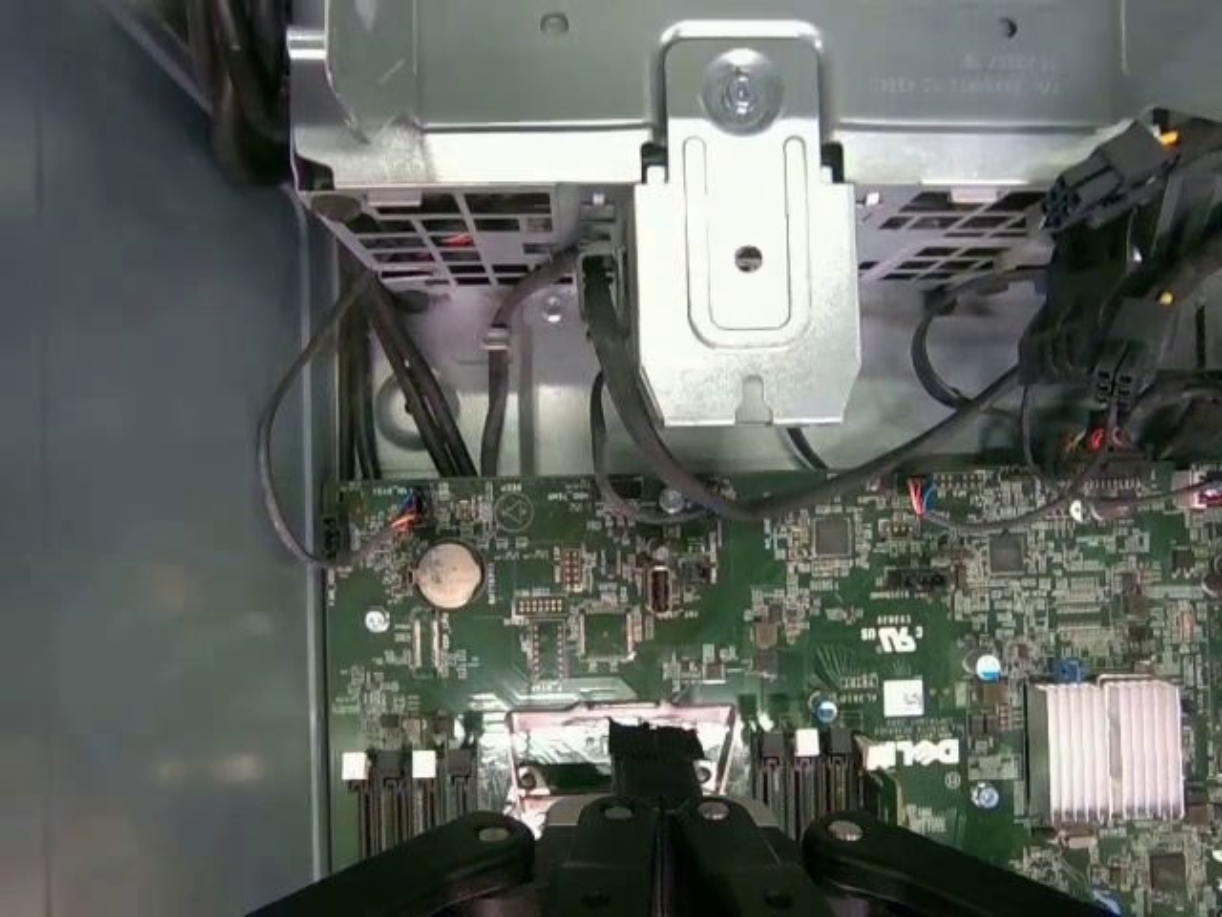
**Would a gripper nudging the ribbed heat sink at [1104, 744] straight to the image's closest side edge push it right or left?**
right

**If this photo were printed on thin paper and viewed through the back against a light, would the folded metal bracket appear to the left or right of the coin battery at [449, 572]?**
left

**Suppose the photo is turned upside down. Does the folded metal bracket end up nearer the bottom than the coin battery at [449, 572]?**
yes

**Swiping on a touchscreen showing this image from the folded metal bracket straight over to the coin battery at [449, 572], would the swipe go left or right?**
left

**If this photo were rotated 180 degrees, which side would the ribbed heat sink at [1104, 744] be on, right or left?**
left

